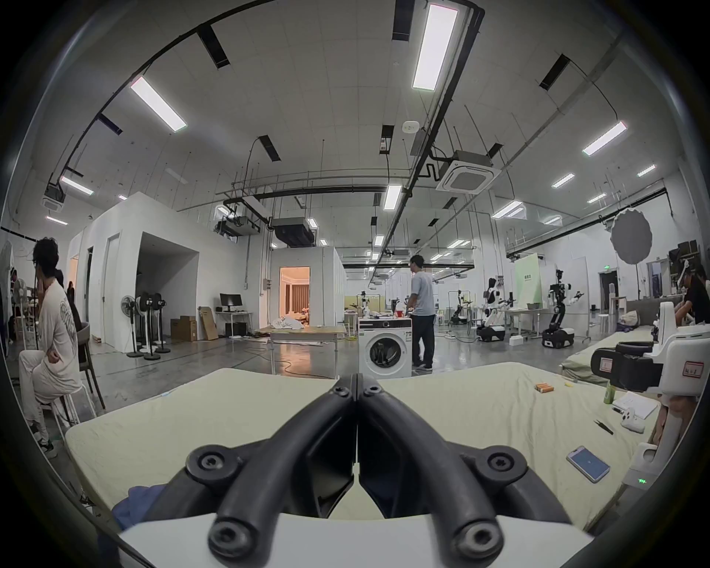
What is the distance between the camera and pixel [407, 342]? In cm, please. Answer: I'd estimate 223.0 cm.
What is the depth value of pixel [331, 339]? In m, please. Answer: Around 2.223 m.
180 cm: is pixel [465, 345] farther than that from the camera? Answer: Yep
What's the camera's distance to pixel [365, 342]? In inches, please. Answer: The depth is 87.8 in.
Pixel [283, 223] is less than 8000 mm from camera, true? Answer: Yep
